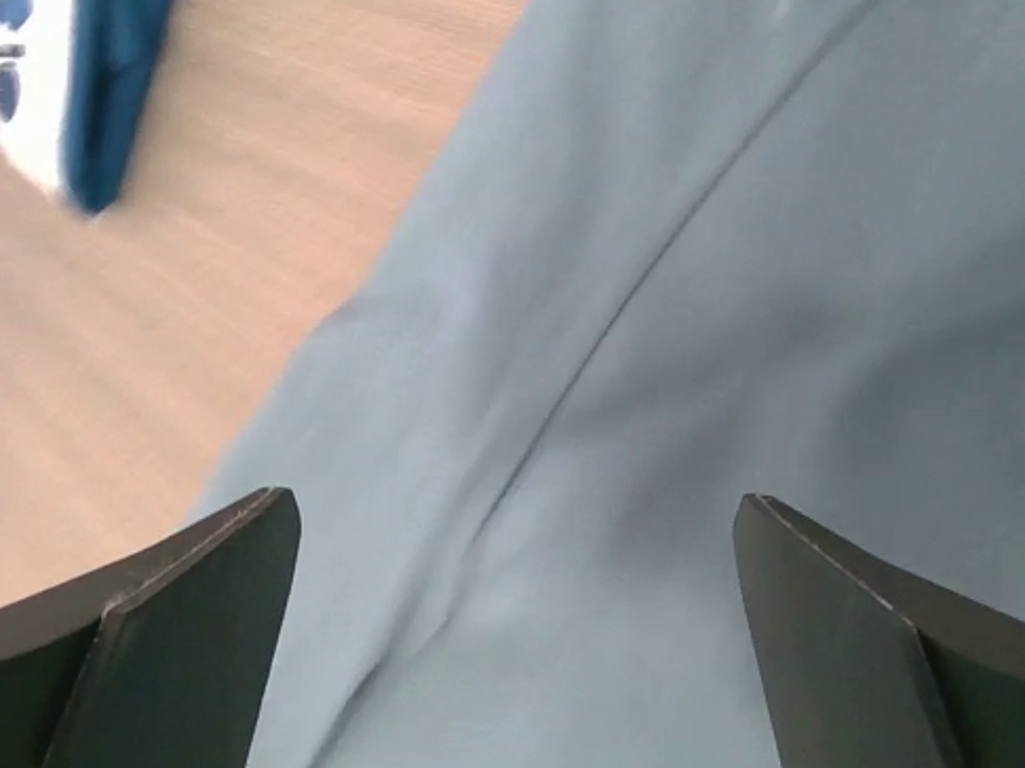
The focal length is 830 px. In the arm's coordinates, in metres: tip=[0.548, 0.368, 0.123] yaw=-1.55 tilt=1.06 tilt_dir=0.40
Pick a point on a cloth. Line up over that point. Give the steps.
Cloth: at (806, 209)
Going straight down, the gripper lands at: (682, 497)
Error right in the image ≈ 0.033 m
Error up in the image ≈ 0.069 m
Image right, in the arm's axes = (cos(yaw), sin(yaw)) = (cos(-1.55), sin(-1.55)) = (0.021, -1.000)
Image up, in the arm's axes = (-sin(yaw), cos(yaw)) = (1.000, 0.021)
Move = error right × image right + error up × image up = 0.033 × (0.021, -1.000) + 0.069 × (1.000, 0.021) = (0.070, -0.032) m
Target = tip + move = (0.548, 0.368) + (0.070, -0.032) = (0.618, 0.336) m
Distance to move = √(0.070² + (-0.032)²) = 0.077 m
Already lined up (within 0.02 m)? 0.077 ≥ 0.02, so no
